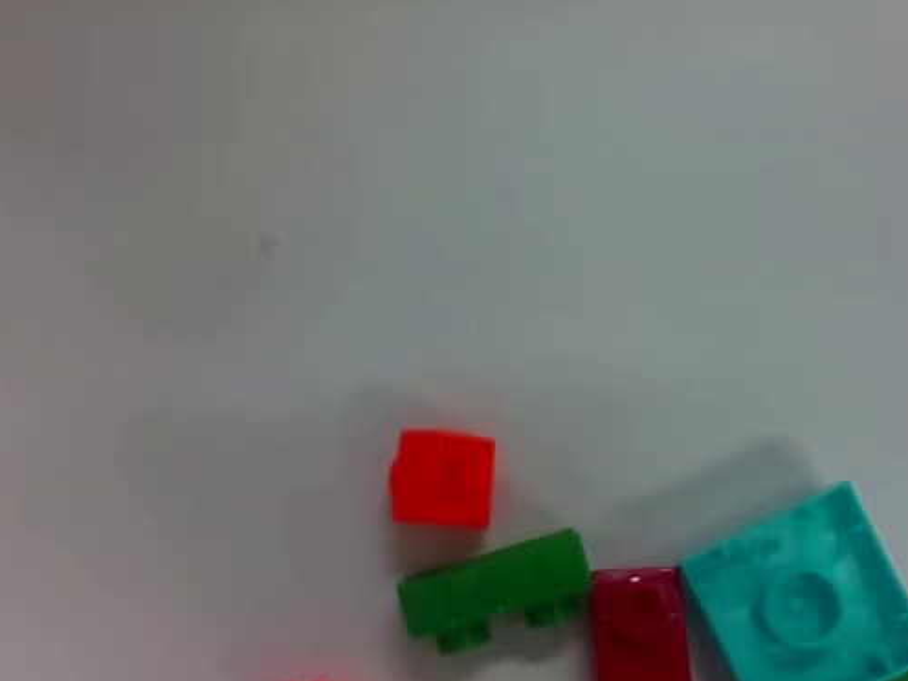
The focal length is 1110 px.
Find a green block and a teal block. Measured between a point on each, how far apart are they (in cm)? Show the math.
Green block: at (492, 586), depth ≈ 18.3 cm
Teal block: at (804, 606), depth ≈ 18.7 cm
Gap across the image ≈ 5.2 cm
Depth gap = 18.7 - 18.3 = 0.4 cm
Straight-line distance = sqrt(gap across the image^2 + depth gap^2) = sqrt(5.2^2 + 0.4^2) = 5.2 cm
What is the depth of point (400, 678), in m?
0.195
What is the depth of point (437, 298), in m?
0.204
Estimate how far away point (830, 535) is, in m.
0.189
